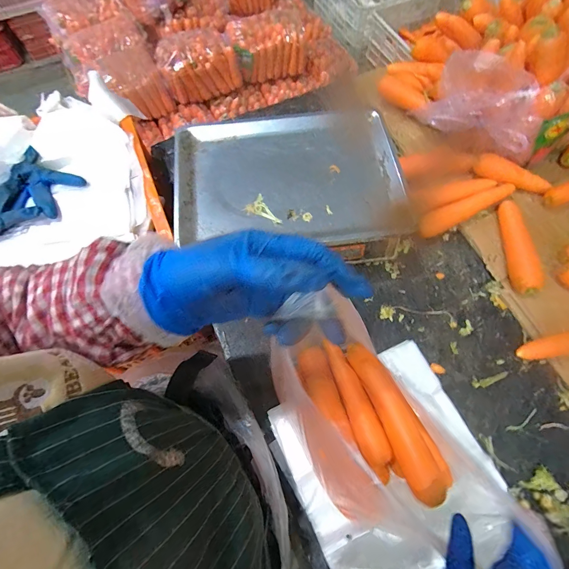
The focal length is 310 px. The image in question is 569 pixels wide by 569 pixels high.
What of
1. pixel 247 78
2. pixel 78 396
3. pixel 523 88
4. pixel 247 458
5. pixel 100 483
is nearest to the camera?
pixel 100 483

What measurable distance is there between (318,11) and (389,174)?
6.300 ft

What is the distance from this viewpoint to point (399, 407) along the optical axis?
354mm

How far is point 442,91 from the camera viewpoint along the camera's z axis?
0.503 m

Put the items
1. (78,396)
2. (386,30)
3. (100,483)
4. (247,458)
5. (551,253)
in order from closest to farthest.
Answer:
(100,483)
(78,396)
(247,458)
(551,253)
(386,30)

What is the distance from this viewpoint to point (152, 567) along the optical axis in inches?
6.45

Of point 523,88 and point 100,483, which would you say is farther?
point 523,88

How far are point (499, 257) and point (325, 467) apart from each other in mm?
409

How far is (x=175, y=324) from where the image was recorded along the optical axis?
0.201 m

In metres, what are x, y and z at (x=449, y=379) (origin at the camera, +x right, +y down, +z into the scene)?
(0.237, 0.136, 0.442)

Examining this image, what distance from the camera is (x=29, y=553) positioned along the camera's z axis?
0.436 ft

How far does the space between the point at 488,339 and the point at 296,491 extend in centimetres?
34.7

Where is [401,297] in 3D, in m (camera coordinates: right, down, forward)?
(0.185, 0.021, 0.487)

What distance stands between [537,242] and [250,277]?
0.526 m

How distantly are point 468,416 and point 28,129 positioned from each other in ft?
2.652

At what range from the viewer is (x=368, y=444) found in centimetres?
35.6

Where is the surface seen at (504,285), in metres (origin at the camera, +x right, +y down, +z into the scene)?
(0.342, 0.001, 0.479)

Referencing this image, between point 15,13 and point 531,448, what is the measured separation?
264.2cm

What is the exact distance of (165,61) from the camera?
1188 mm

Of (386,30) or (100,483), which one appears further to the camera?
(386,30)

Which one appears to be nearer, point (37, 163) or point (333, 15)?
point (37, 163)

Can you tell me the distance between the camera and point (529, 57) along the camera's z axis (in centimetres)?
42.6

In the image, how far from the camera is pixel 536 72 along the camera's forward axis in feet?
1.403
